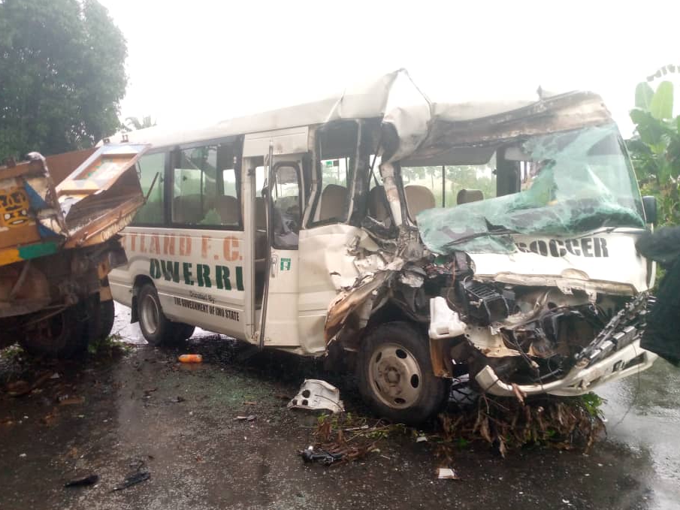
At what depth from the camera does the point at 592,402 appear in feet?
15.1

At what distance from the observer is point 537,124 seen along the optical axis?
4.87 meters

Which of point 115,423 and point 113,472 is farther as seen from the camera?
point 115,423

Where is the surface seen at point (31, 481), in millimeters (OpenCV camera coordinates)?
(-2075, 1528, 3887)

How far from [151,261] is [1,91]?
915 centimetres

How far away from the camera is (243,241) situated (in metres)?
5.79

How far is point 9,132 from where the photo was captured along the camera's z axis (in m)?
13.1

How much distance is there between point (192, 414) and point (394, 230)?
7.78ft

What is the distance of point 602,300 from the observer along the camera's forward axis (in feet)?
13.0

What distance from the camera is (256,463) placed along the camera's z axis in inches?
163

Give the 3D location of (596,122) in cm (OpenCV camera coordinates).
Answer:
(203, -105, 477)

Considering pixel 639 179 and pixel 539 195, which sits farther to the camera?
pixel 639 179

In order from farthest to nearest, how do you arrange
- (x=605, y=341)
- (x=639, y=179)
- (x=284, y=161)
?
(x=639, y=179) > (x=284, y=161) > (x=605, y=341)

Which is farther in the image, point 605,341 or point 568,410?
point 568,410

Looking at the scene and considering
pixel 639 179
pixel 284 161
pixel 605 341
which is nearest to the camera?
pixel 605 341

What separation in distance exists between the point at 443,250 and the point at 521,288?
0.64 meters

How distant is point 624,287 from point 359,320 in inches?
75.2

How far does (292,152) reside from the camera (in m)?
5.26

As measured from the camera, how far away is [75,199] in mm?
5748

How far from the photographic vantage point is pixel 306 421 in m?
4.87

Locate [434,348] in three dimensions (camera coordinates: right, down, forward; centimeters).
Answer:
(66, 65, 411)

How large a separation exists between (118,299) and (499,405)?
5750mm

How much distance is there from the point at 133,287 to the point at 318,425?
410 centimetres
